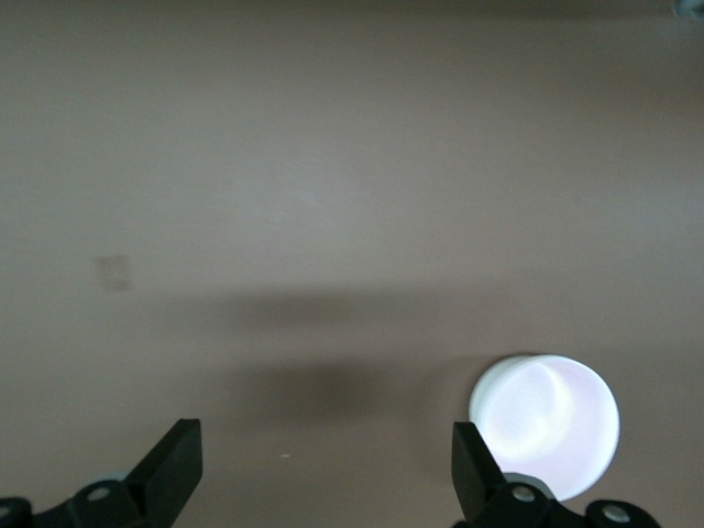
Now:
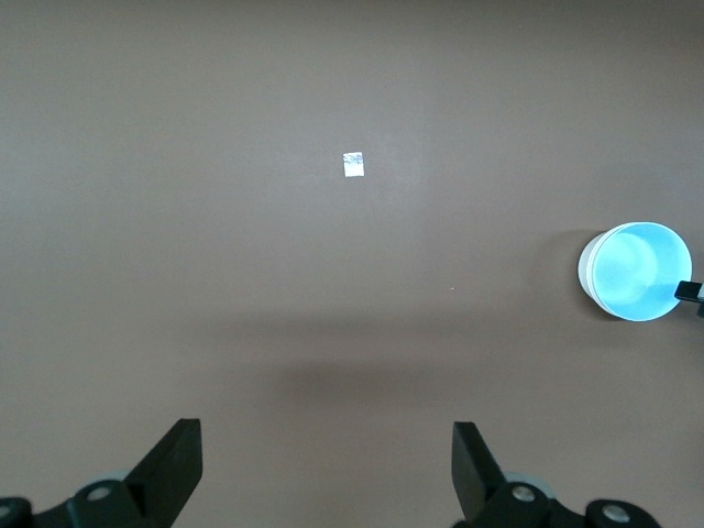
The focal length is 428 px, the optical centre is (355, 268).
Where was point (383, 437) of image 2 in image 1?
out of view
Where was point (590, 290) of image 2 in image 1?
hidden
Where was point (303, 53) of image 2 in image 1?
[16, 98]
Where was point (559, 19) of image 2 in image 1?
[423, 55]
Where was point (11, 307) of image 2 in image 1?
out of view
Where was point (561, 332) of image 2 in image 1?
[450, 506]
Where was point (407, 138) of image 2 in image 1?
[200, 231]
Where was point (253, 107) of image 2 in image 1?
out of view
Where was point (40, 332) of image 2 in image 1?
out of view
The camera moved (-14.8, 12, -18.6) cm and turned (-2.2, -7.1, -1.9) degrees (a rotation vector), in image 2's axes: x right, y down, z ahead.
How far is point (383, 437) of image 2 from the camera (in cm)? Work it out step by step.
In image 1: out of view, so can't triangulate
Depth by eye ≈ 58.0 cm
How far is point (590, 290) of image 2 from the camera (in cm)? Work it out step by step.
In image 1: hidden, so can't triangulate
Depth by eye ≈ 53.2 cm
